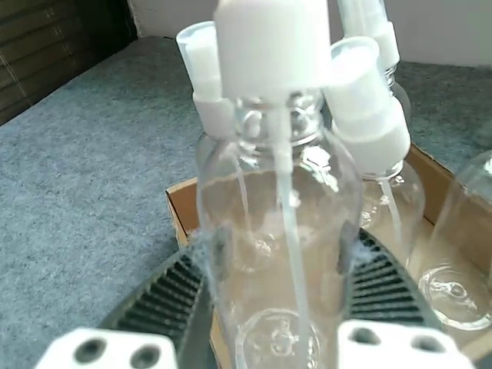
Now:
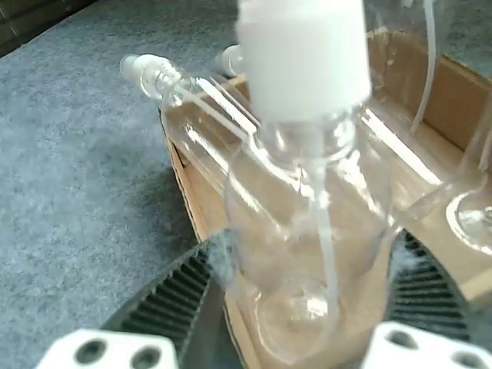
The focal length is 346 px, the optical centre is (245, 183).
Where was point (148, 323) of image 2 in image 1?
on the gripper
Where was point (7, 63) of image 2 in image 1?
[17, 125]
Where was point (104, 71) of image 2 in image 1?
[110, 136]
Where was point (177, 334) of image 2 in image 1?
on the gripper
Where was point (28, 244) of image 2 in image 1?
[42, 315]
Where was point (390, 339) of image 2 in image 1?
on the gripper
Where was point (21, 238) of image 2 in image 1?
[36, 309]
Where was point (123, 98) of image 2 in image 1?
[128, 165]
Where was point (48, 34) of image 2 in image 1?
[56, 97]
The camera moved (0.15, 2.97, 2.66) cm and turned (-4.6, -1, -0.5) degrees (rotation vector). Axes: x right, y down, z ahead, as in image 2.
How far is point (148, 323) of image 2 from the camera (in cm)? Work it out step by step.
Same point in image 1: it moves with the camera, so can't triangulate
Depth: about 8.7 cm
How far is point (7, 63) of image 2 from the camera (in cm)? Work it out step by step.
Same point in image 1: (17, 125)
Lens distortion: small
Corrected for the turn = (17, 125) rotated by (4.6, 1, 0.5) degrees = (22, 95)
Shift in y = 95 - 63 = 32 px
Pixels from centre = 95 - 183 = -88 px
Depth = (focal length * move down - pixels from centre * move ahead) / shift = (346 * 2.97 - (-88) * 2.66) / 32 = (1027.62 - (-234.08)) / 32 = 1261.7 / 32 = 39.4 cm
